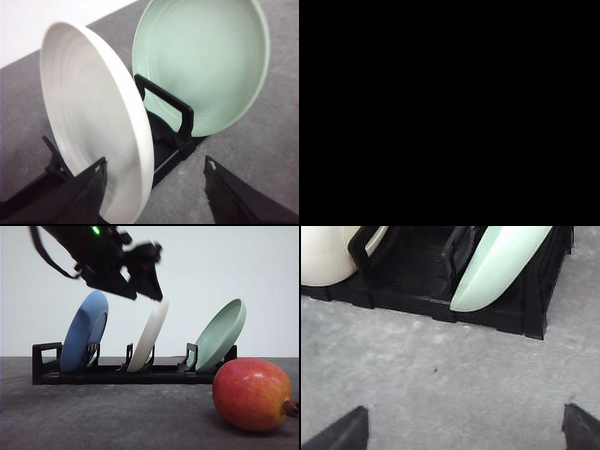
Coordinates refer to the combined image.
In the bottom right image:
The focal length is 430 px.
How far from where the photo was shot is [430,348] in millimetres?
374

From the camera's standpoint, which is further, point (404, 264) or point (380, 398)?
point (404, 264)

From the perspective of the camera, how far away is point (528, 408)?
0.32m

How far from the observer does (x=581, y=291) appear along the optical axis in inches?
14.75

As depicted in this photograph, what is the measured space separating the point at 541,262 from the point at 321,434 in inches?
9.06

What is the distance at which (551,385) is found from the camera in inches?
12.87

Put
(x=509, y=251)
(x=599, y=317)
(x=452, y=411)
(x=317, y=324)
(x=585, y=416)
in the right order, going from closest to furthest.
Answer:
(x=585, y=416), (x=509, y=251), (x=452, y=411), (x=599, y=317), (x=317, y=324)

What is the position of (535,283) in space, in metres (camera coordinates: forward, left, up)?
(0.308, -0.061, 0.039)

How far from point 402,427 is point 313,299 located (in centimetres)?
18.5

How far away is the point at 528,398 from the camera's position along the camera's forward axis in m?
0.32

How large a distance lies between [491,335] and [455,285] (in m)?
0.06

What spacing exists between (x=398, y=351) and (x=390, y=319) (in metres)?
0.04

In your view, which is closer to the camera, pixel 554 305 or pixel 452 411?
pixel 452 411

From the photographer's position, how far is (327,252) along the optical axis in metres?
0.35

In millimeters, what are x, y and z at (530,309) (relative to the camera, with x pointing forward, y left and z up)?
(333, -62, 22)

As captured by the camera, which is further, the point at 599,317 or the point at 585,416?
the point at 599,317

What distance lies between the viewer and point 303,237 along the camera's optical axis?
0.32m

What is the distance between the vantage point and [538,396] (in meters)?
0.32

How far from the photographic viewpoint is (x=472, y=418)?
32.5cm

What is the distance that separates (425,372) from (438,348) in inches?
0.96

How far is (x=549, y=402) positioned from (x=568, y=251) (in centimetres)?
16.1

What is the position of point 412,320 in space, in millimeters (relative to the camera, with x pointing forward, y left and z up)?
(398, 35, 16)

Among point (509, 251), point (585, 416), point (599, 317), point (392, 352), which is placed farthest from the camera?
point (392, 352)
